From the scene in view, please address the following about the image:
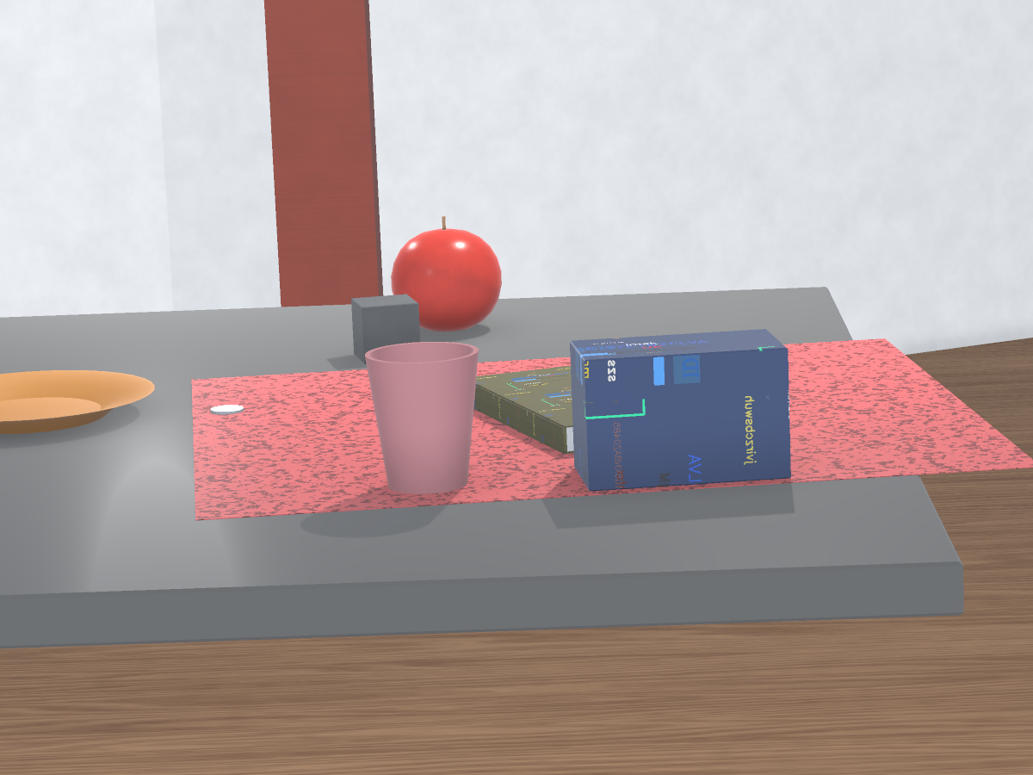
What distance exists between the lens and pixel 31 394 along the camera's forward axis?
7.227 feet

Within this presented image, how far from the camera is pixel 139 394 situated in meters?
2.14

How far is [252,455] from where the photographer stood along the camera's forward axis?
2.01 metres

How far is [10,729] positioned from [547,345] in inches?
54.61

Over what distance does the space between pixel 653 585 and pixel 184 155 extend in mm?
3215

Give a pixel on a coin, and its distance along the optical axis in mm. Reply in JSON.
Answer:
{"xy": [226, 409], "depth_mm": 2142}

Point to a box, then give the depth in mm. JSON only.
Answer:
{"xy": [680, 409], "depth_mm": 1870}

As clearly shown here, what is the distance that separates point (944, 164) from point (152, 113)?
141.4 cm

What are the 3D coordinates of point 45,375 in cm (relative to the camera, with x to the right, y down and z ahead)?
(-32.9, -0.9, 222.6)

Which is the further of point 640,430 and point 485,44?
point 485,44

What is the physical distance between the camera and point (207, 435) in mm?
2073

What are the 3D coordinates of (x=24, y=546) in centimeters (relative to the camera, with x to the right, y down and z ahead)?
(-27.8, 9.0, 180.0)

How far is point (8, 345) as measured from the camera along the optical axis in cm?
242.4

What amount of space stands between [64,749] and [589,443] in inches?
67.13

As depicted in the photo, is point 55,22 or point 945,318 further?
point 945,318

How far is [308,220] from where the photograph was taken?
163.27 inches

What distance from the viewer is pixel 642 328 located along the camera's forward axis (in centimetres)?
238.9

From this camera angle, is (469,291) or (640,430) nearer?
(640,430)

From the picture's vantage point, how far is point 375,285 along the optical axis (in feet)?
13.66
